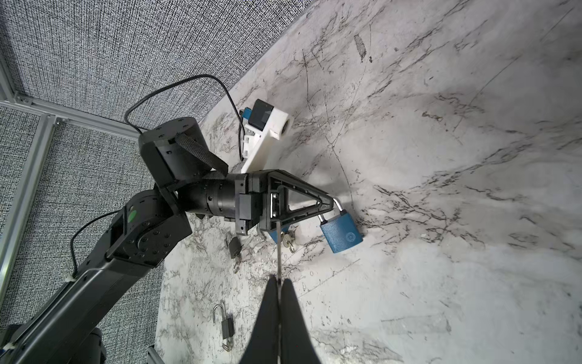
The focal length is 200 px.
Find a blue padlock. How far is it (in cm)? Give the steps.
Pixel: (342, 234)
Opposite edges: (323, 233), (352, 217)
Span in pixels = √((352 - 323)² + (233 - 217)²) = 33 px
Real span ≈ 3.7 cm
Distance = focal length × real span / span in pixels = 200 × 3.7 / 33 = 22.4 cm
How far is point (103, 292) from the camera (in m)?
0.238
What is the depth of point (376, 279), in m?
0.216
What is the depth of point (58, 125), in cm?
69.0
